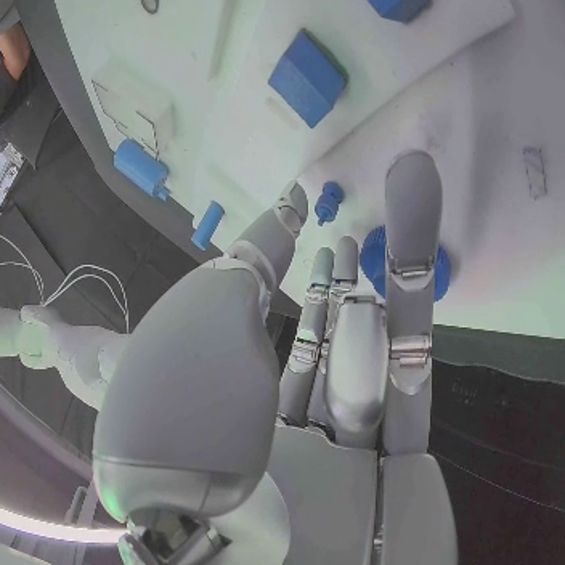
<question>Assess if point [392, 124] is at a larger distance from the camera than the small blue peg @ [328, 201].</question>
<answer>no</answer>
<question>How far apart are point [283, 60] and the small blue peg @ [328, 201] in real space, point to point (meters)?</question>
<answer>approx. 0.067 meters</answer>
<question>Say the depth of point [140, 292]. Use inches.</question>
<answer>approx. 39.8 inches</answer>
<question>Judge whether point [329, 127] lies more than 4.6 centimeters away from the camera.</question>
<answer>yes</answer>
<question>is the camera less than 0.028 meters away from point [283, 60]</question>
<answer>no</answer>
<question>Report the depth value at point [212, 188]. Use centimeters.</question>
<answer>approx. 20.1 centimeters</answer>
